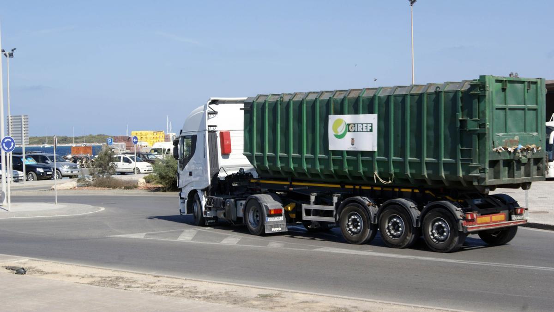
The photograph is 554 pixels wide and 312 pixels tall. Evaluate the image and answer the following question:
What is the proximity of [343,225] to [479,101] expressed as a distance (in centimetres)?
411

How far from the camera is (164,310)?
747 cm

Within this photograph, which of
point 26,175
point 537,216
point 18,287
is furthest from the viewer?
point 26,175

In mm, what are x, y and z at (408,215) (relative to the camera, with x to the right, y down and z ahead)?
(2657, 1201, 12469)

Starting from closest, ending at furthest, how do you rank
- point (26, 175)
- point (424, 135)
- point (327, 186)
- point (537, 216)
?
1. point (424, 135)
2. point (327, 186)
3. point (537, 216)
4. point (26, 175)

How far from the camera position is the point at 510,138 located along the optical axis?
39.1 feet

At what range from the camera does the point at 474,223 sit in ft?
38.8

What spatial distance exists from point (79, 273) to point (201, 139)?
302 inches

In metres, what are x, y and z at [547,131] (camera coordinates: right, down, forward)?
(13.37, -1.21, 30.55)

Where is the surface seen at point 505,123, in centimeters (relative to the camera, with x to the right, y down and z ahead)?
(438, -62, 1184)

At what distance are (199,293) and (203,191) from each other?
9.28m

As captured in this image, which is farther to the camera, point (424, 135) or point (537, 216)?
point (537, 216)

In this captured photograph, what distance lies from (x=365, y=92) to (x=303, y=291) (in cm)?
594

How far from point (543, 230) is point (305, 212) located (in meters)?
6.15

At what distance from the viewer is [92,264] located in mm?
11781

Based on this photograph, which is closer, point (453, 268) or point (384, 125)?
point (453, 268)

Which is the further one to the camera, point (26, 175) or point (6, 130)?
point (26, 175)

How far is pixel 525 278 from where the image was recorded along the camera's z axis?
9594mm

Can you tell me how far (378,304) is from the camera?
7922mm

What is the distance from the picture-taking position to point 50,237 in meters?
16.2

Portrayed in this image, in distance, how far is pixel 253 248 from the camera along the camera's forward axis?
13.5m

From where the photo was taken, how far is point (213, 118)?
17344 millimetres

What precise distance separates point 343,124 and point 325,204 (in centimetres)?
211
